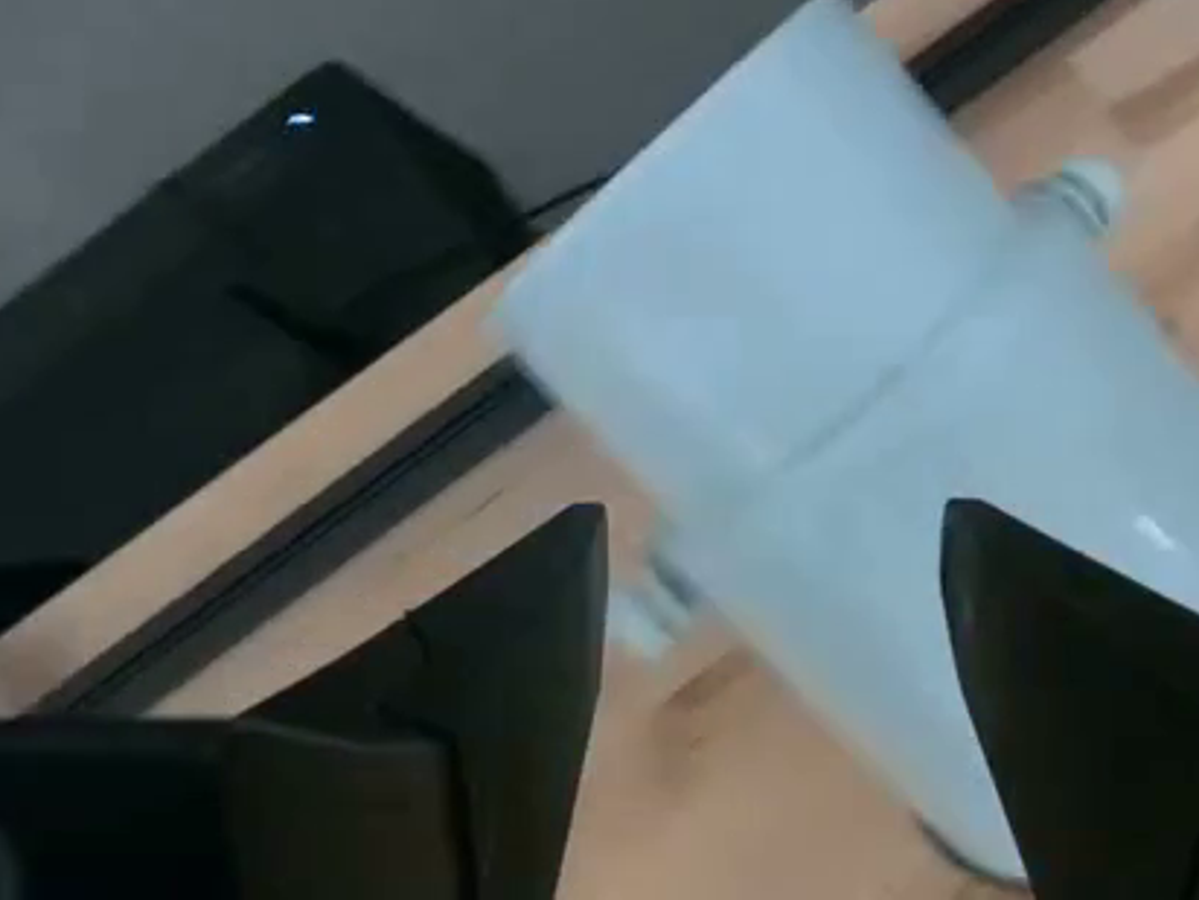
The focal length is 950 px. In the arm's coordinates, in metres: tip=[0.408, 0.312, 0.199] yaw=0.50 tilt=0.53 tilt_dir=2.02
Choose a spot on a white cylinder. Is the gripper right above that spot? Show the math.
White cylinder: pixel (923, 438)
Spot straight below the gripper: (750, 554)
Offset right in the image ≈ 0.026 m
Offset up in the image ≈ 0.018 m
Image right, in the arm's axes = (cos(yaw), sin(yaw)) = (cos(0.50), sin(0.50)) = (0.878, 0.479)
Image up, in the arm's axes = (-sin(yaw), cos(yaw)) = (-0.479, 0.878)
Move = offset right * image right + offset up * image up = 0.026 * (0.878, 0.479) + 0.018 * (-0.479, 0.878) = (0.014, 0.028) m
New position = tip + move = (0.408, 0.312) + (0.014, 0.028) = (0.422, 0.340) m
Distance to move = sqrt(0.014^2 + 0.028^2) = 0.031 m
Lined up (within 0.02 m)? 0.031 >= 0.02, so no
